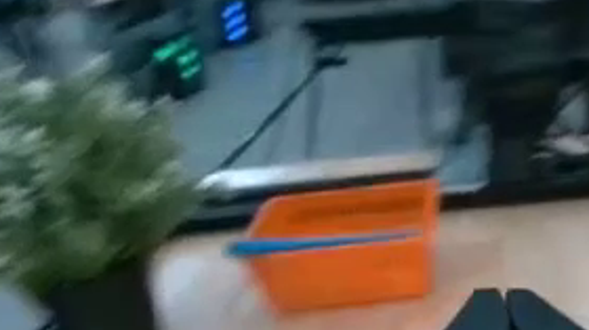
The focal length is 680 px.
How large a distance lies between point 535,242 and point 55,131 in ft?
1.212

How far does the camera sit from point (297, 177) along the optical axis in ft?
2.675

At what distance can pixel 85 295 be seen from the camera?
19.30 inches

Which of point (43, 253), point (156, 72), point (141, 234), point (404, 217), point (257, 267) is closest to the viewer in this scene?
point (43, 253)

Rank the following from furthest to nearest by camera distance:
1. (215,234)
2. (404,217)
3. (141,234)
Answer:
(215,234)
(404,217)
(141,234)

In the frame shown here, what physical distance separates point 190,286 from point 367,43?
23.97 inches

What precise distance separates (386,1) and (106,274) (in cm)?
73.3

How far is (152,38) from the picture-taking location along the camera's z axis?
5.039 metres

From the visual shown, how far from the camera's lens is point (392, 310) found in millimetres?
515

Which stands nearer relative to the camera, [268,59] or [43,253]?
[43,253]

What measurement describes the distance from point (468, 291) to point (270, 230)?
18.2 centimetres

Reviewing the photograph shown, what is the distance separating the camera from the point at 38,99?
0.469 metres

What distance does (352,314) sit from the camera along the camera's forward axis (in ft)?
1.715

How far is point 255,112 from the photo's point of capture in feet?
14.590

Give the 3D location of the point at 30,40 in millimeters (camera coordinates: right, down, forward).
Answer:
(-1519, -726, 4511)

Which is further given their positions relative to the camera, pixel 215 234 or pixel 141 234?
pixel 215 234

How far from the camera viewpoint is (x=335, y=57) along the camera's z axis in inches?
47.16

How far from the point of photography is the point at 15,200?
1.424ft

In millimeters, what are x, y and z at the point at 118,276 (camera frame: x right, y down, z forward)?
(-116, 77, 498)

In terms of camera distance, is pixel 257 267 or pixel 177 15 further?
pixel 177 15

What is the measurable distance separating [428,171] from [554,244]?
0.203 meters

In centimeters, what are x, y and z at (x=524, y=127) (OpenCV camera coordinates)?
(22.0, -3.7, 63.0)

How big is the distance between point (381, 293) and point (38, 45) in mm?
4373
